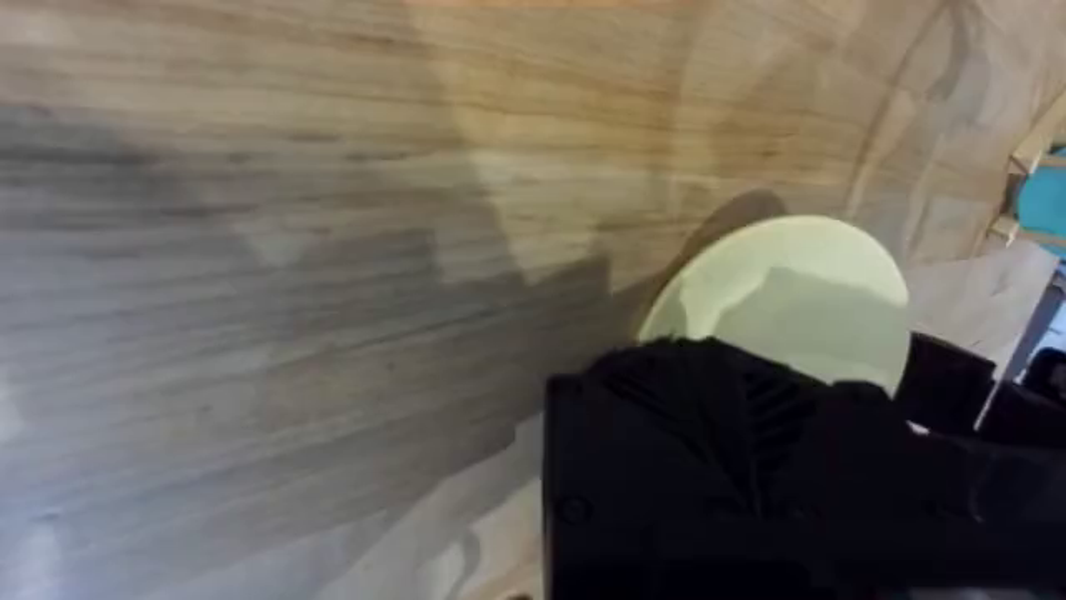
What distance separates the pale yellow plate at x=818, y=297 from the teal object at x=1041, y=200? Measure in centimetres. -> 39.8 cm
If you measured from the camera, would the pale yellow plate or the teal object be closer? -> the pale yellow plate
